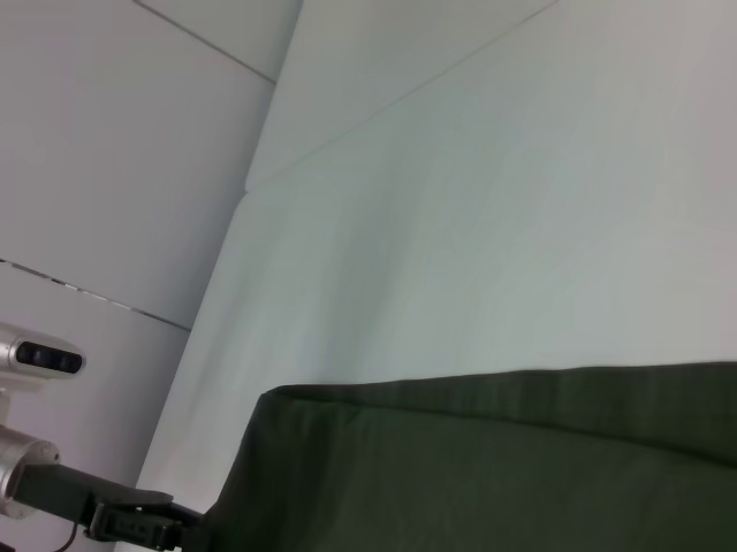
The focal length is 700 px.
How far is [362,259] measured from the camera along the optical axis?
1.983ft

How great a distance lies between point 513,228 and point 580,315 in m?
0.10

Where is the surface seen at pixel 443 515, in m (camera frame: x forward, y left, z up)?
(0.379, -0.037, -0.129)

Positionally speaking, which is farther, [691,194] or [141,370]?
[141,370]

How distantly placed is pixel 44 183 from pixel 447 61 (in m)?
0.60

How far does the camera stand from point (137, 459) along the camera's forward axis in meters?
0.96

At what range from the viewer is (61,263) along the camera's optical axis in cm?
93.9

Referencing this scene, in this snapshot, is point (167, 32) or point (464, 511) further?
point (167, 32)

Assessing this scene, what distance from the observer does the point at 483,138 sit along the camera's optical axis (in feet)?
1.69

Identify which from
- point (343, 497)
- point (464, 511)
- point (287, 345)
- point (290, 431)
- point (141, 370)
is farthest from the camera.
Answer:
point (141, 370)

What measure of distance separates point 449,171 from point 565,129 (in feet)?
0.39

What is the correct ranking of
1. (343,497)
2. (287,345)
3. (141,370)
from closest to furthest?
(343,497) < (287,345) < (141,370)

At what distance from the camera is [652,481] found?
28.3cm

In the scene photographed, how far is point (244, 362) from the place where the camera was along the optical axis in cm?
74.1

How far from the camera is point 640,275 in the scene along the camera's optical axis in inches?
13.52

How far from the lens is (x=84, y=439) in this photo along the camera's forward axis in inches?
36.75

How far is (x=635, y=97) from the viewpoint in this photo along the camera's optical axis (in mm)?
398

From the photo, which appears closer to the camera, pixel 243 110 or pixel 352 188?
pixel 352 188

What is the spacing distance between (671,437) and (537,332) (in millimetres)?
110

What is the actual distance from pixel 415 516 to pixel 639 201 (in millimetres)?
212

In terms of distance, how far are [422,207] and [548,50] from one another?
147 millimetres

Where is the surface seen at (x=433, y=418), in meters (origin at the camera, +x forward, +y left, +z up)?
(0.416, -0.035, -0.084)

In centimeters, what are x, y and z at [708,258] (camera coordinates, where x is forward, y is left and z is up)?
(31.5, -14.9, 0.9)
